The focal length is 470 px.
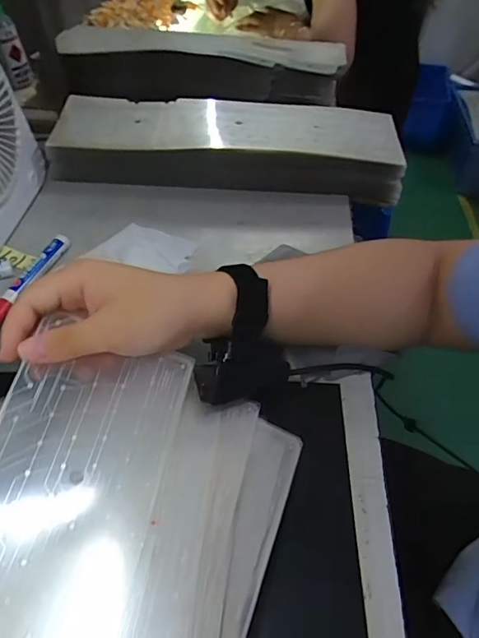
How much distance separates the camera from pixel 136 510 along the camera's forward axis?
289 millimetres

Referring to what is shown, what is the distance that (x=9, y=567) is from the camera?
26.3 cm

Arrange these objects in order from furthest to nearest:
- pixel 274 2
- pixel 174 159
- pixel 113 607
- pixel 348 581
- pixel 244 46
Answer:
pixel 274 2
pixel 244 46
pixel 174 159
pixel 348 581
pixel 113 607

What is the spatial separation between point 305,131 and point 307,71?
0.139 m

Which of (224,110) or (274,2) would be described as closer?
(224,110)

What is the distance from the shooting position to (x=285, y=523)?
0.316m

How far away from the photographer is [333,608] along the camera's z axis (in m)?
0.290

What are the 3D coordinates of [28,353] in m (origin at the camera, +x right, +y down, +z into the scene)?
(-0.134, 0.022, 0.295)

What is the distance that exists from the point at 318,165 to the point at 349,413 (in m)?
0.307

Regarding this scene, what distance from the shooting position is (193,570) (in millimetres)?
273

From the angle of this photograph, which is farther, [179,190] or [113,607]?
[179,190]

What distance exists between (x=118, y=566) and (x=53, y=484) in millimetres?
66

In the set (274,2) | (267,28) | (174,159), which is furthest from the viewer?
(274,2)

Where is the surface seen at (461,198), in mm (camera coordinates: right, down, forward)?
(1146, -623, 2407)

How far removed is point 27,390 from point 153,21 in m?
1.063

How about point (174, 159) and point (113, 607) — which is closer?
point (113, 607)

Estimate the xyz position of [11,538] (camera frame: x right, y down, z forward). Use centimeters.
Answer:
(-13.3, 12.8, 27.2)

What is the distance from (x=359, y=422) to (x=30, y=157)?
0.483 meters

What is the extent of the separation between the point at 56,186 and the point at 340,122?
373mm

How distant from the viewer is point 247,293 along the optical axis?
1.109 feet

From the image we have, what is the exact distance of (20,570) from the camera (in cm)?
26.3

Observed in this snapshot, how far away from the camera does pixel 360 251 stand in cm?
40.0

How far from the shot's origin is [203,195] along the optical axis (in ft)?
1.939
